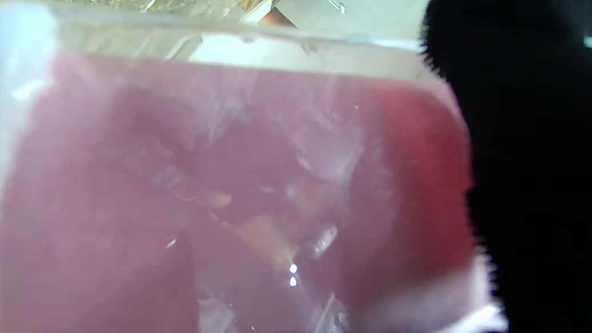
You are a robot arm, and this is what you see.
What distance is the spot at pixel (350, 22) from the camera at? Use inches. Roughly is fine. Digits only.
32
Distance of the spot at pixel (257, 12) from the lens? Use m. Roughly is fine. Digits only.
0.60
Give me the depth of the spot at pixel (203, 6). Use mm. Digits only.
373
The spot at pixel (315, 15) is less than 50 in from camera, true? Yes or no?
Yes.
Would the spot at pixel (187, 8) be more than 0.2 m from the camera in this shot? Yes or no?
Yes.
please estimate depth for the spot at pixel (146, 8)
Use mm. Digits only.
279
